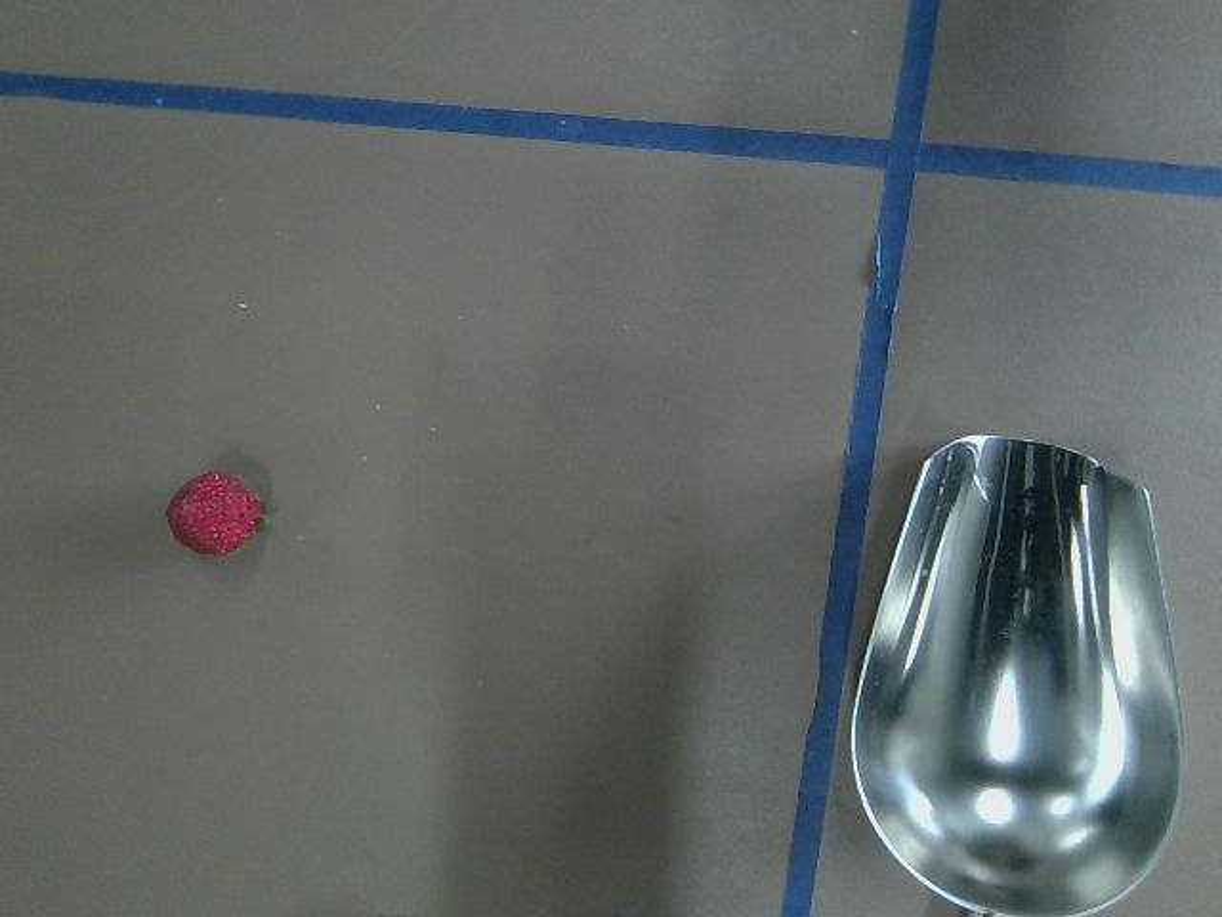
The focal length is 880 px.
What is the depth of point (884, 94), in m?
0.31
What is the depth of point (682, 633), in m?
0.32
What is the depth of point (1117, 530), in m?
0.29
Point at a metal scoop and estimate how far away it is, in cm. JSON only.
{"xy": [1016, 715], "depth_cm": 28.7}
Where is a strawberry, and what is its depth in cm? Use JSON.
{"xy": [214, 514], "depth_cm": 32.0}
